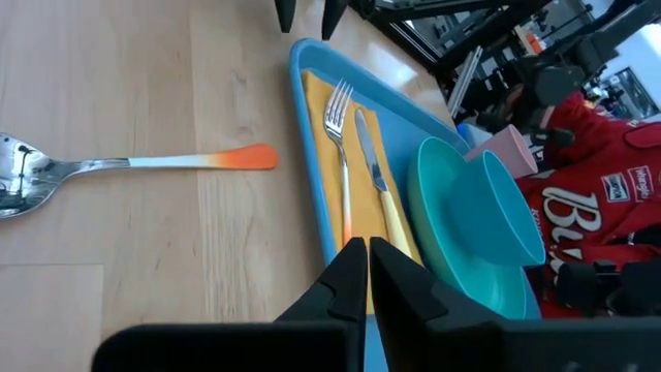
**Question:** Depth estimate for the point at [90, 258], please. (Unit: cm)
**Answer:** Roughly 14.9 centimetres.

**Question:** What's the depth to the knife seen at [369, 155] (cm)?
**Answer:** Roughly 35.4 centimetres.

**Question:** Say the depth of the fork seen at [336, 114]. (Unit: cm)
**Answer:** Roughly 33.5 centimetres.

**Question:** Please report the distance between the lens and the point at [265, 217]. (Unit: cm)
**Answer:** Roughly 23.4 centimetres.

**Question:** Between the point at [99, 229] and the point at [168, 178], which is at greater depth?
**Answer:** The point at [168, 178].

